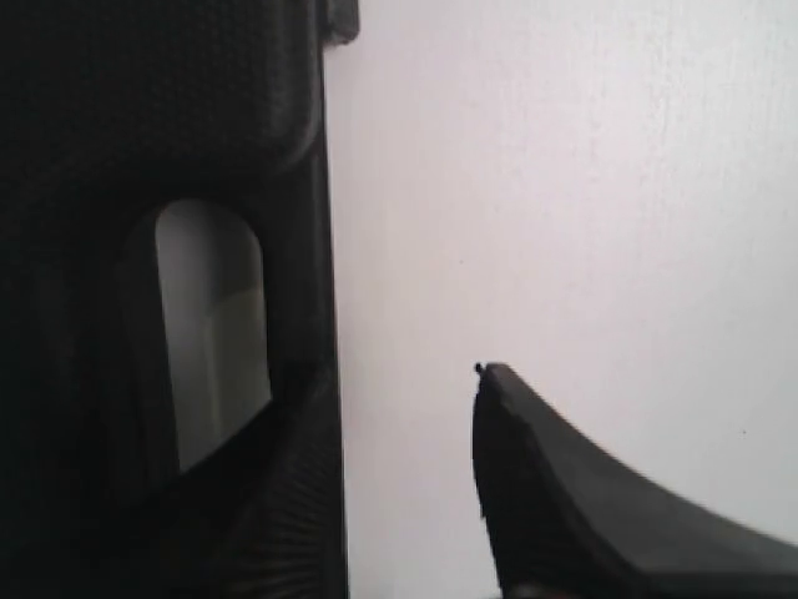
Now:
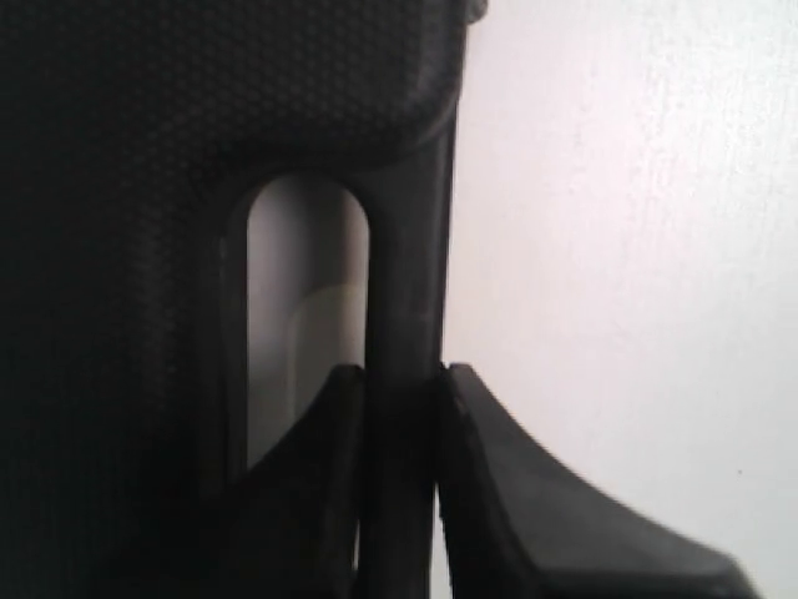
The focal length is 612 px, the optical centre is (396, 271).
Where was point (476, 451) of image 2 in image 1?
on the gripper
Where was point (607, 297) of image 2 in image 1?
[644, 297]
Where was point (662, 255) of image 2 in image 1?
[692, 256]
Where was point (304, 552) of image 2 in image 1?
on the gripper
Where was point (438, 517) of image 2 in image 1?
on the gripper
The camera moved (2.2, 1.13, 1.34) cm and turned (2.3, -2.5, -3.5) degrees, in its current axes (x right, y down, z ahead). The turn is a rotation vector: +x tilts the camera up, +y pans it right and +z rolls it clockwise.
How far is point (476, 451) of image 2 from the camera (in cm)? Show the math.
Same point in image 1: it moves with the camera, so can't triangulate
Estimated depth ≈ 8.4 cm
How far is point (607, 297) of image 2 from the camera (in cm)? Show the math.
Same point in image 1: (644, 297)
Lens distortion: small
Corrected for the turn = (644, 297) rotated by (-2.3, 2.5, 3.5) degrees = (674, 339)
Disparity in x = 674 - 607 = 67 px
Pixels from centre = 674 - 396 = 278 px
Depth = (focal length × move right - pixels from centre × move ahead) / disparity = (612 × 2.2 - 278 × 1.34) / 67 = (1346.4 - 372.52) / 67 = 973.88 / 67 = 14.5 cm
